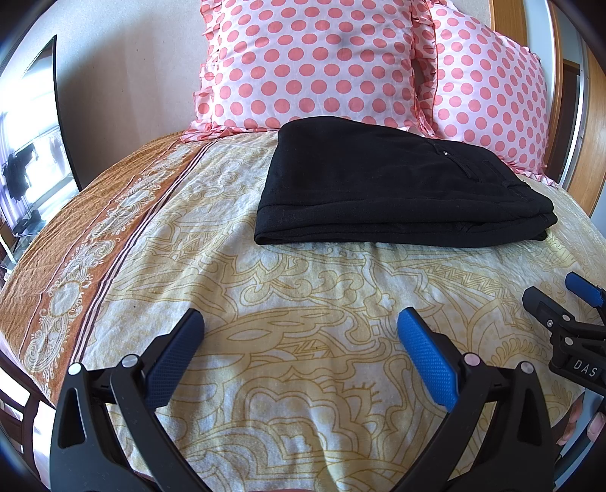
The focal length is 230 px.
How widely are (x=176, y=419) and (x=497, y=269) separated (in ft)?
0.72

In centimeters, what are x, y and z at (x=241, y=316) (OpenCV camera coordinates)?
(-3.3, 3.7, 12.0)

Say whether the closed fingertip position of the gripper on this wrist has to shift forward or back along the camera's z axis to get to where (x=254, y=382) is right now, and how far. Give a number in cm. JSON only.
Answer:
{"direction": "back", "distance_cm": 3.8}

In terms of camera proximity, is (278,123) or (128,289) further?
(278,123)

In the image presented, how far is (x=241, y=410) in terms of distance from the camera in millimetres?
82

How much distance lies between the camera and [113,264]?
14.6 cm

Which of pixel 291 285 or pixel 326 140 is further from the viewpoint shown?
pixel 326 140

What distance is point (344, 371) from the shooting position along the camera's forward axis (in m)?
0.10

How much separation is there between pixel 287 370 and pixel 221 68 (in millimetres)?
517

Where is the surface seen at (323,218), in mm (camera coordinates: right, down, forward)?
(14, -19, 150)

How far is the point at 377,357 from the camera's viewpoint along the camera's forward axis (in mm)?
102

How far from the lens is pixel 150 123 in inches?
20.04

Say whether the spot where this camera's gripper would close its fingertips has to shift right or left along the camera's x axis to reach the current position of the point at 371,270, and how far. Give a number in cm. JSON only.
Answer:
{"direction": "right", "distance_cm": 4.4}

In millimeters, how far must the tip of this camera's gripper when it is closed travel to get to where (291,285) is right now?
15

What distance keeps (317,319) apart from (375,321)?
3.2cm

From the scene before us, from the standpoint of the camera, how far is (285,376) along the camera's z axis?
9.6 cm

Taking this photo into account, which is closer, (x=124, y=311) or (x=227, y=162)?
(x=124, y=311)

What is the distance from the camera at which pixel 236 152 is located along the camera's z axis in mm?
309

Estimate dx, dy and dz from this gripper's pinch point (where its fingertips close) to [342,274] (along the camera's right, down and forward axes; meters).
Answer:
(0.025, -0.019, 0.013)

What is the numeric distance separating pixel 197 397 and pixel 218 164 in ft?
0.90

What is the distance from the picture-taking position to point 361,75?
1.111ft

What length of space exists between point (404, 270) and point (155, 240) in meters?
0.19

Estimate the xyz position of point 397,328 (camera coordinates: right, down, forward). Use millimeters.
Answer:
(49, 42, 109)

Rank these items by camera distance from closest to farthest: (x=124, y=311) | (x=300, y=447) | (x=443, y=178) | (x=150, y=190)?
(x=300, y=447) < (x=124, y=311) < (x=443, y=178) < (x=150, y=190)

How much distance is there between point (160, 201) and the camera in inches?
8.57

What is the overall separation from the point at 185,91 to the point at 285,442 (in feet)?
2.29

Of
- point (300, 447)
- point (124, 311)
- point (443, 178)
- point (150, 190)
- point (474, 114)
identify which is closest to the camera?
point (300, 447)
